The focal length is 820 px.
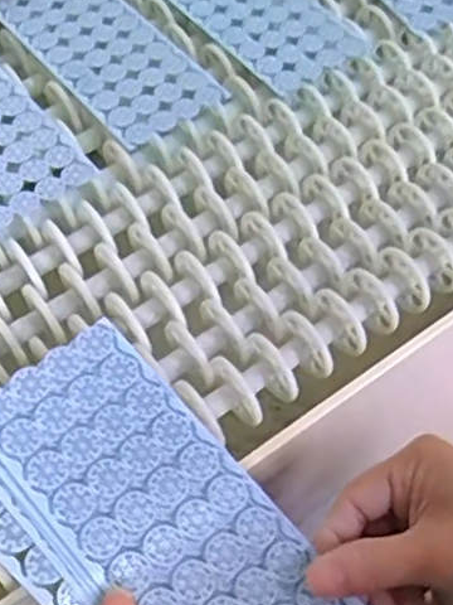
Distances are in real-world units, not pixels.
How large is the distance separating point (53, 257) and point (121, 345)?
120mm

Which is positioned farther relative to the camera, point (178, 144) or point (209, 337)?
point (178, 144)

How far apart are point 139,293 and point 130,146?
0.352 feet

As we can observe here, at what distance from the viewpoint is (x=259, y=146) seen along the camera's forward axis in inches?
20.47

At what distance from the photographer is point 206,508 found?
0.351 meters

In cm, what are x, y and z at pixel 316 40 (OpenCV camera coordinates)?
(6.2, -17.8, 56.4)

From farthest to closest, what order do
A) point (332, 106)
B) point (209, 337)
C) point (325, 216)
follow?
point (332, 106) > point (325, 216) > point (209, 337)

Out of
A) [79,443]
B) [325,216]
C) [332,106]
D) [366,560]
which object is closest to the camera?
[366,560]

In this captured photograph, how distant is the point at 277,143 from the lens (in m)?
0.540

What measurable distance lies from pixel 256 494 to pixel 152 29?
0.355 meters

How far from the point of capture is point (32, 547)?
1.111ft

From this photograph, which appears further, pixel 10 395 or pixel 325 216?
pixel 325 216

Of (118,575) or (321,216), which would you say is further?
(321,216)

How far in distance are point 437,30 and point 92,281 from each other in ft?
0.995

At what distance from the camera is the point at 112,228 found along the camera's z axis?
494 mm

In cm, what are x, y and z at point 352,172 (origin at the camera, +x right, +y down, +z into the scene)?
(7.8, -8.0, 50.3)

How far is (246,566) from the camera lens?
1.114 feet

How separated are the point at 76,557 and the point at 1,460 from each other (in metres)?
0.054

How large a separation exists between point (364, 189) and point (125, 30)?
0.692 ft

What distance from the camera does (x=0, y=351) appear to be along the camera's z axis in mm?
450

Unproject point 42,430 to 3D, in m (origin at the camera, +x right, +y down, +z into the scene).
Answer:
(-0.081, 0.057, 0.362)

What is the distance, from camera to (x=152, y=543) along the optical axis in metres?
0.340

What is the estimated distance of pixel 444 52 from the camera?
572mm
